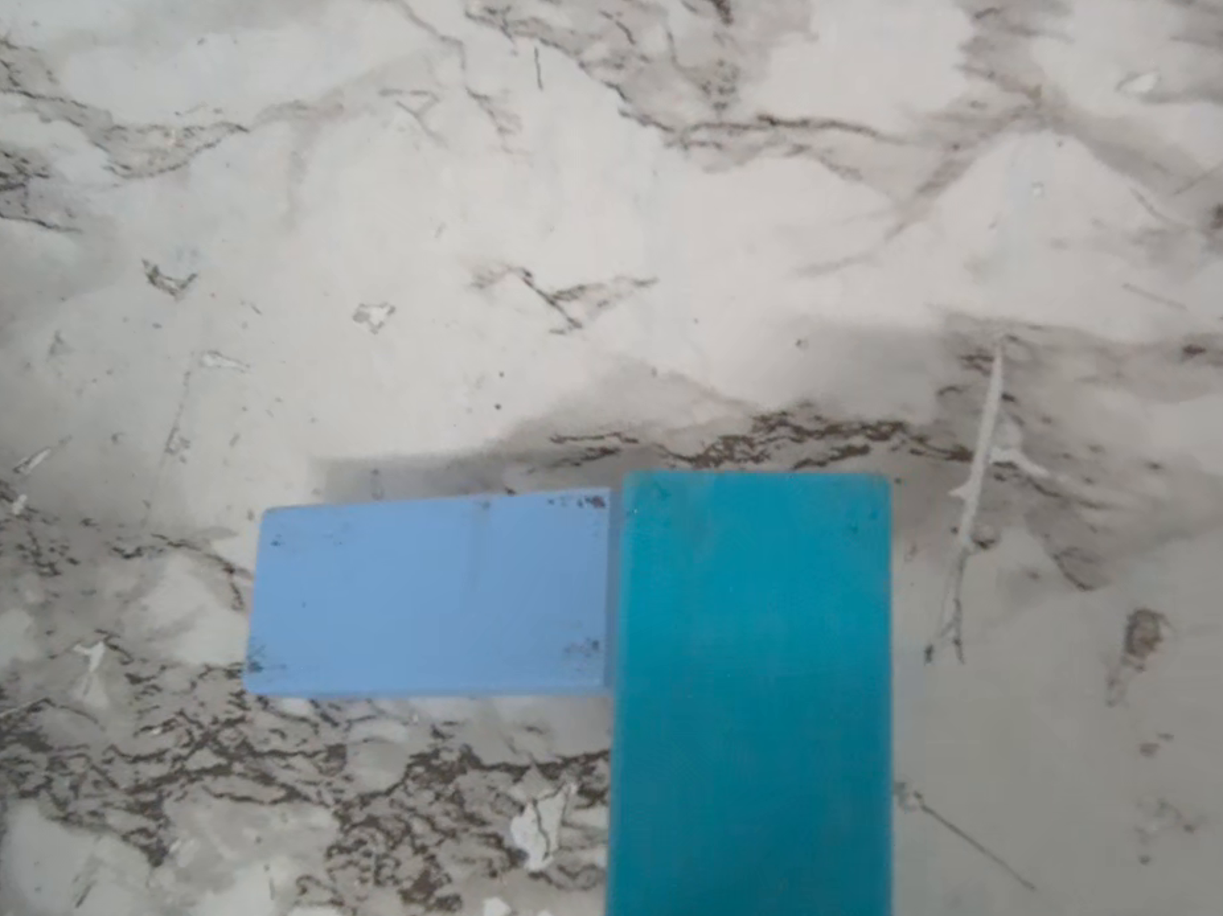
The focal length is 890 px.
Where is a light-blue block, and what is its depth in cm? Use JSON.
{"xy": [410, 596], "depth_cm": 13.7}
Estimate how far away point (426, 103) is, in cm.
17.4
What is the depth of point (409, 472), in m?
0.16
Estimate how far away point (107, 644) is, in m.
0.16
